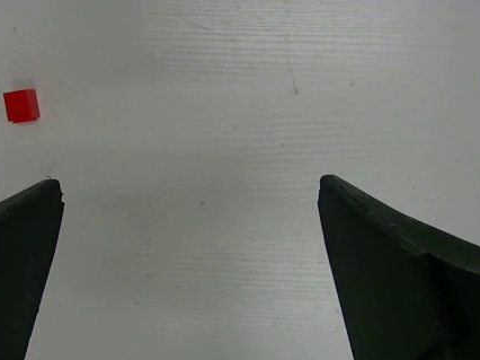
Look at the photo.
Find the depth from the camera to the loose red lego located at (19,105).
28.9 centimeters
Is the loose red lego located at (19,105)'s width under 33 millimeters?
Yep
